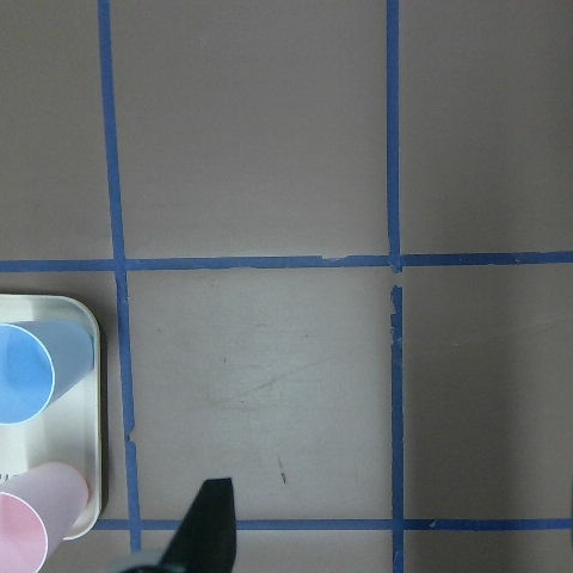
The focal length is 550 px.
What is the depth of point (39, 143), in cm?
47.4
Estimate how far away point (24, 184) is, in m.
0.48
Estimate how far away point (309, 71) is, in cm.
46.1
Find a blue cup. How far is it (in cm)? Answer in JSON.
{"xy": [26, 363], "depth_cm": 47.4}
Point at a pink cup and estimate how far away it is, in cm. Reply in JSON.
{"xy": [13, 530], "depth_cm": 46.7}
